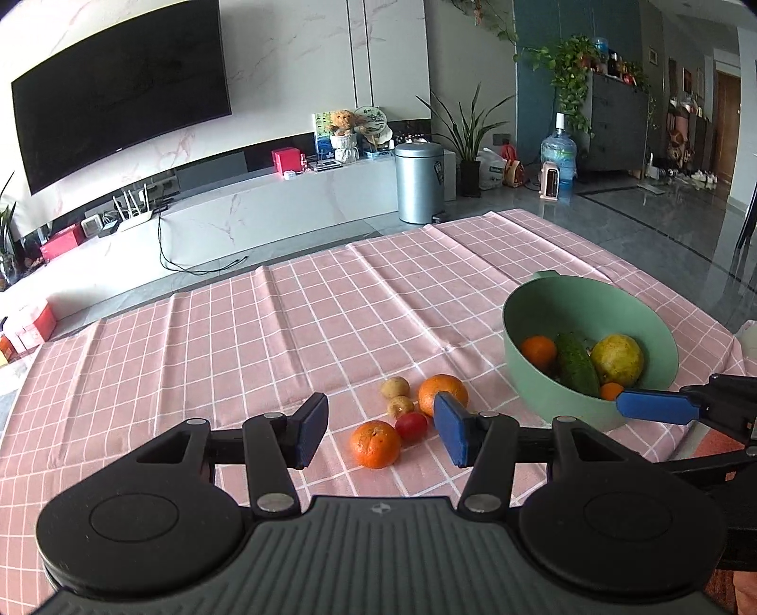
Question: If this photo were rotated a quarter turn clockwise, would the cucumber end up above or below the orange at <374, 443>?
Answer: below

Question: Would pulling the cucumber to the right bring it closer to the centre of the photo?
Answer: no

